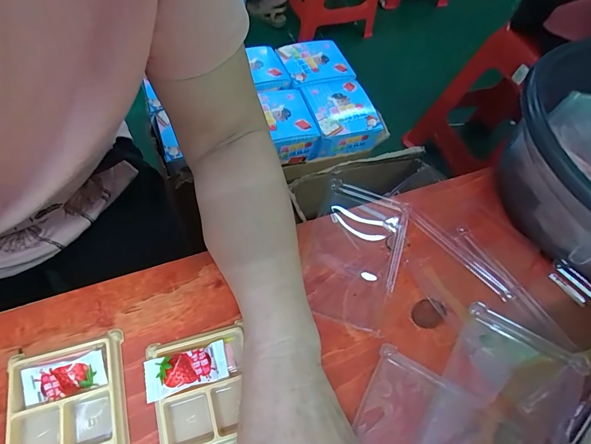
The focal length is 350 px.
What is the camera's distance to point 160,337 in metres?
0.268

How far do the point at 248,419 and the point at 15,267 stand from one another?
316 millimetres

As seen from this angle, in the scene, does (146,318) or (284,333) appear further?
(146,318)

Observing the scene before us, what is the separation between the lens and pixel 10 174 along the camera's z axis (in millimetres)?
244

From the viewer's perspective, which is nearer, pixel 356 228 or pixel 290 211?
pixel 290 211

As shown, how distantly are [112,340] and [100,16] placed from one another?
22.3cm

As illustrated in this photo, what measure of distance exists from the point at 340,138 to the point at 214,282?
1.845 feet

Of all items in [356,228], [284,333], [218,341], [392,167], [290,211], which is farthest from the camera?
[392,167]

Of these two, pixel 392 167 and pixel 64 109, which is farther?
pixel 392 167

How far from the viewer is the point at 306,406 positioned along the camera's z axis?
201mm

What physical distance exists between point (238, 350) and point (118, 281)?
118 millimetres

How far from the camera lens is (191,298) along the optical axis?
286 millimetres

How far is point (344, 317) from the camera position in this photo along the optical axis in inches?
11.65

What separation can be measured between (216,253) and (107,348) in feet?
0.353

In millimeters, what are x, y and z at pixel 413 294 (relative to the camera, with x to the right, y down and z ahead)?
(103, 64, 318)

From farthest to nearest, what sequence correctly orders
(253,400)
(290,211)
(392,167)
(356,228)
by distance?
1. (392,167)
2. (356,228)
3. (290,211)
4. (253,400)

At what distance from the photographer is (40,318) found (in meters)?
0.259

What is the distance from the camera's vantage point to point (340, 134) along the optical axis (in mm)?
766

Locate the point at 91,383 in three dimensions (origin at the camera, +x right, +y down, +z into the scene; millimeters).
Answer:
(-147, 116, 236)

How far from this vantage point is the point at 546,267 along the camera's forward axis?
0.350 metres

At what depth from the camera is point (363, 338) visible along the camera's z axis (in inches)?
11.32

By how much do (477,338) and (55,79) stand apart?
37.8 cm

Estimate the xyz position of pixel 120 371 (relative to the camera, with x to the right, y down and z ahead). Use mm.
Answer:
(-131, 112, 247)
